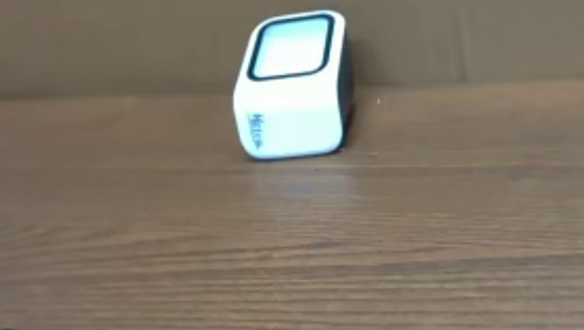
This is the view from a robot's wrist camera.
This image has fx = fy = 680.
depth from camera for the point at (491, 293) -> Its depth is about 37.2 cm.
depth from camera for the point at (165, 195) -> Its depth is about 57.2 cm.
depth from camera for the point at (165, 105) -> Its depth is about 76.2 cm.
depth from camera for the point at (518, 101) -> Its depth is about 57.4 cm.
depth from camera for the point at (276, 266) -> Its depth is about 44.8 cm.
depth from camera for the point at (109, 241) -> Its depth is about 52.8 cm.
